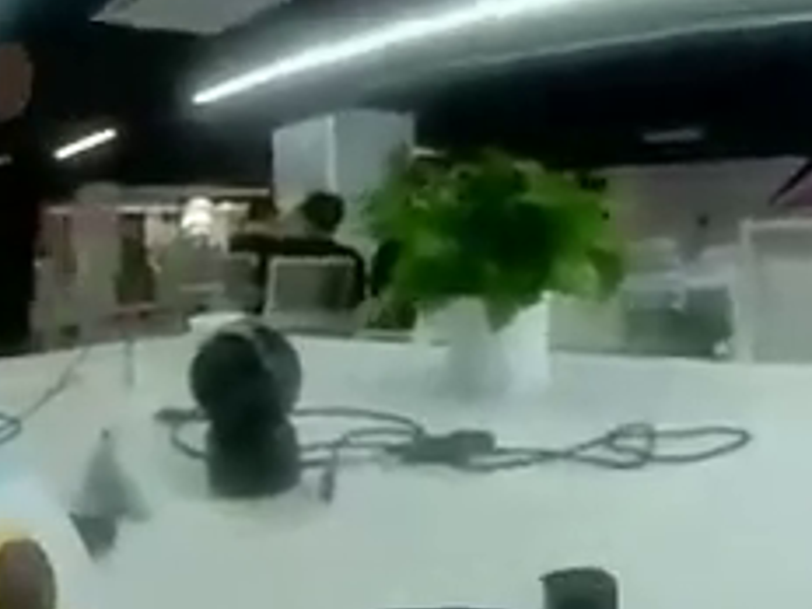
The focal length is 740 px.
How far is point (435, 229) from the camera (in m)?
0.869
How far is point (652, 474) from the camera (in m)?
0.593
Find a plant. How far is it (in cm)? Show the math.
Pixel: (491, 229)
Endpoints: (384, 244), (618, 234)
Span in the image = √((618 − 384)² + (244 − 234)²) = 234 px
Physical span ≈ 29.1 cm
Depth = focal length × physical span / span in the image = 740 × 29.1 / 234 = 92.0 cm
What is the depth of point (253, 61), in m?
4.457
